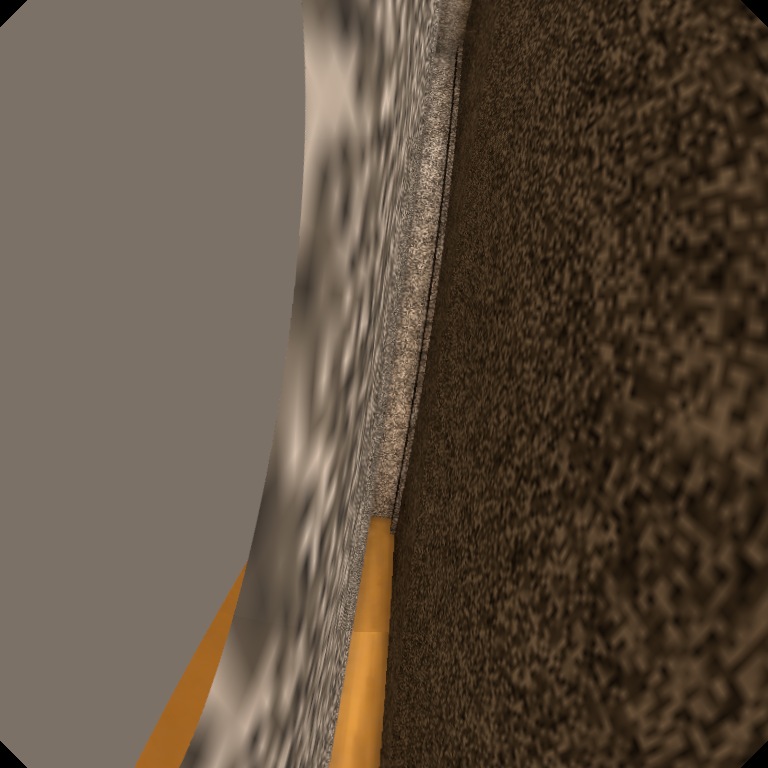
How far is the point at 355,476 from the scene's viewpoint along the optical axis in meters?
0.09

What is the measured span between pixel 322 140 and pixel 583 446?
18.7cm

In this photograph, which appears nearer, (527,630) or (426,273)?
(527,630)

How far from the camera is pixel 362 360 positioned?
65mm

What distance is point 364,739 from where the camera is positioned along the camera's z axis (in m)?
0.43

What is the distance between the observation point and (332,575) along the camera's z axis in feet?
0.20

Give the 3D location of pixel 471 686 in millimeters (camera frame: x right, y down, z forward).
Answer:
(79, 275, 185)

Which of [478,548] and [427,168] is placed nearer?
[478,548]

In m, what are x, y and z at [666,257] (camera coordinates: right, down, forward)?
(0.125, -0.056, 0.092)

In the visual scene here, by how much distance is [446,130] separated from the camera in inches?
40.65

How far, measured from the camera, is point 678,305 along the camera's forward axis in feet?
0.29

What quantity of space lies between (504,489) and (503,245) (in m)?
0.28

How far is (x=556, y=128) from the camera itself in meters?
0.18

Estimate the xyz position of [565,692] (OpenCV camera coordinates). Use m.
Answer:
(0.094, 0.159, 0.086)

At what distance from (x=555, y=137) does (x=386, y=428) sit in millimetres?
1241

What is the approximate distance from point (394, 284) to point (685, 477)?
175 mm

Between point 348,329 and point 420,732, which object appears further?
point 420,732

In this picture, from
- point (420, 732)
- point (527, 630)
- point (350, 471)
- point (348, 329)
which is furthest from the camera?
point (420, 732)

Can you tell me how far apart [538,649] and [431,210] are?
4.343 ft

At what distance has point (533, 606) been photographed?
0.505ft

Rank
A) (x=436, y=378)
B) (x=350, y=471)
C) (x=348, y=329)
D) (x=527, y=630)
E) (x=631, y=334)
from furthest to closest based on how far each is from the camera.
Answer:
1. (x=436, y=378)
2. (x=527, y=630)
3. (x=631, y=334)
4. (x=350, y=471)
5. (x=348, y=329)

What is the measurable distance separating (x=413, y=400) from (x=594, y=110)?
1.15m

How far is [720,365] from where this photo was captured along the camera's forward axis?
0.07 metres
